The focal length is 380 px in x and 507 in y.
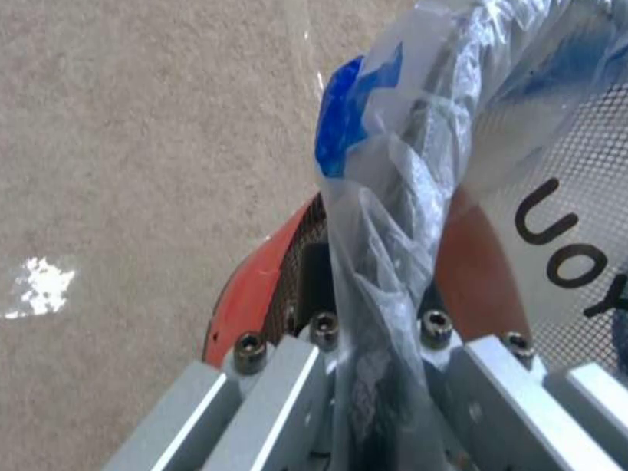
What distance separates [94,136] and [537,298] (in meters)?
0.43

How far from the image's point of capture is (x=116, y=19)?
448mm

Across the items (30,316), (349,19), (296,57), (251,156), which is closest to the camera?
(30,316)

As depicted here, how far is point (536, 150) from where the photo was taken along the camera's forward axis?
16.5cm

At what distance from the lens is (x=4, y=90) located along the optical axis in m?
0.38

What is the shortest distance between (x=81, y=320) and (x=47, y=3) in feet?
0.89

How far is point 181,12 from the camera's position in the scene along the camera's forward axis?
0.49 metres

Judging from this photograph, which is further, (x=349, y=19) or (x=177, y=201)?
(x=349, y=19)

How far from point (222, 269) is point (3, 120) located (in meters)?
0.24

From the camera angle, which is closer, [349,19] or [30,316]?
[30,316]

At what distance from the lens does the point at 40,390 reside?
337 mm

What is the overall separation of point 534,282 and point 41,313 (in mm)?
404

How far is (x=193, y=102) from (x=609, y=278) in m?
0.43

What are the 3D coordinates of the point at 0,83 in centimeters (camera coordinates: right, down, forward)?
(-31.8, -11.6, 38.2)

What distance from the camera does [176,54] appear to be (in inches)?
18.49

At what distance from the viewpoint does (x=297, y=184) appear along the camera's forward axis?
0.50m

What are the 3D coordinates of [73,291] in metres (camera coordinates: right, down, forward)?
(-0.233, 0.041, 0.365)

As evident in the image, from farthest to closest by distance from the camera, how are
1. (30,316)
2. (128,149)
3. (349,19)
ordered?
(349,19) → (128,149) → (30,316)

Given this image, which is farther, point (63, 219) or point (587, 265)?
point (63, 219)

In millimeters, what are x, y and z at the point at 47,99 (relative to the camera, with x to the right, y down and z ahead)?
(-280, -108, 397)

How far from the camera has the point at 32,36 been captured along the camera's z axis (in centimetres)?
40.5

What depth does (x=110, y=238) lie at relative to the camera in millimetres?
389

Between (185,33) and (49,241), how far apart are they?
0.812ft
